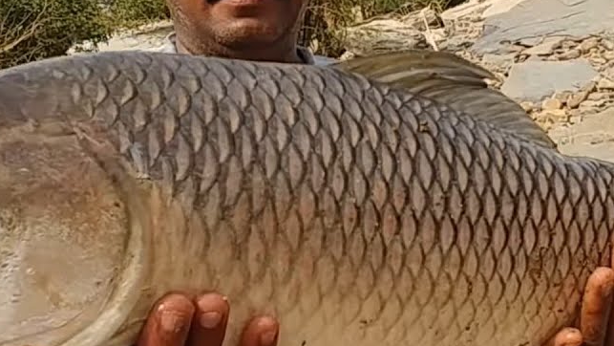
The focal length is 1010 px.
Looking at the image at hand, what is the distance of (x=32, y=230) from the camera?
3.93 ft

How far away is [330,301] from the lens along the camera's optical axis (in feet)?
4.44

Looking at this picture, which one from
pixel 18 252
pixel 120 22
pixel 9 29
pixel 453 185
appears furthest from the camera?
pixel 120 22

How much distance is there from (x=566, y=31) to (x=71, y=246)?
9515 mm

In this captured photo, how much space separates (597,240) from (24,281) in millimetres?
914

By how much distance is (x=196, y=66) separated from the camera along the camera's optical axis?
136cm

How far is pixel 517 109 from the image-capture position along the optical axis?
167cm

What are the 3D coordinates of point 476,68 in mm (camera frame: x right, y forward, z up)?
(279, 1667, 173)

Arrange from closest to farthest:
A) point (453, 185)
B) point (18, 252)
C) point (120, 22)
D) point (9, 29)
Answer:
point (18, 252)
point (453, 185)
point (9, 29)
point (120, 22)

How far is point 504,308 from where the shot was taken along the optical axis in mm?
1529

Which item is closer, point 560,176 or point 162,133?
point 162,133

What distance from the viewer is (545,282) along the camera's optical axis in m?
1.58

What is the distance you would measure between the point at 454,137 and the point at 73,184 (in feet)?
1.92

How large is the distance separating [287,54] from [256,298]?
1266mm

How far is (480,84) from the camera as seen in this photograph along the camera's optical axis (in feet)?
5.36

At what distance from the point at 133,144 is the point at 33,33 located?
9042mm

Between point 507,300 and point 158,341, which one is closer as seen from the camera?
point 158,341

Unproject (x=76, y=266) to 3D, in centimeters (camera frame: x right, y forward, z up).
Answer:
(-28, 121, -11)

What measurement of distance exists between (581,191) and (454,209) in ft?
0.86

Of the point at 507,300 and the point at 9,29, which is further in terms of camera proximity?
the point at 9,29

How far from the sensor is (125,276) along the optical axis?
1.23m

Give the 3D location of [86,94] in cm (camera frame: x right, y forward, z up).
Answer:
(-28, 128, 10)

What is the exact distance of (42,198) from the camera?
3.94 ft
